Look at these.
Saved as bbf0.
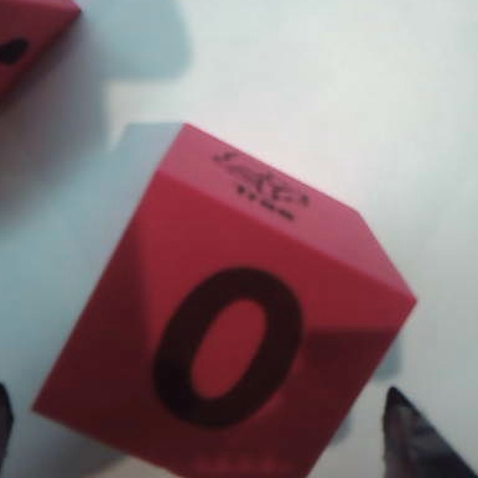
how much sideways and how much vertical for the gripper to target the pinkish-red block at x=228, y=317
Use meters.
0.006m right, then 0.012m up

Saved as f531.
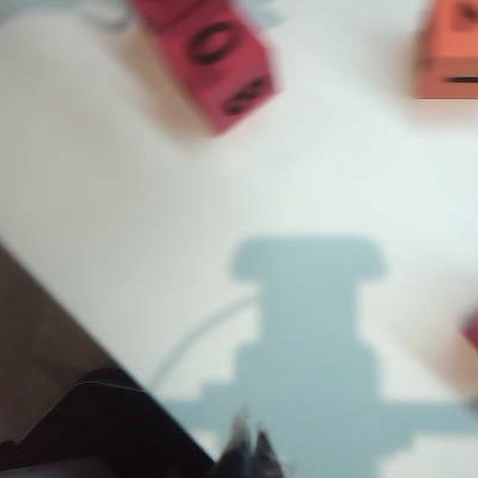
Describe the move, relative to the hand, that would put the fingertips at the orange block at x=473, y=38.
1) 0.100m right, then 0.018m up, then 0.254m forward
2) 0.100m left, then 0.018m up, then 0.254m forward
1) 0.100m right, then 0.018m up, then 0.254m forward

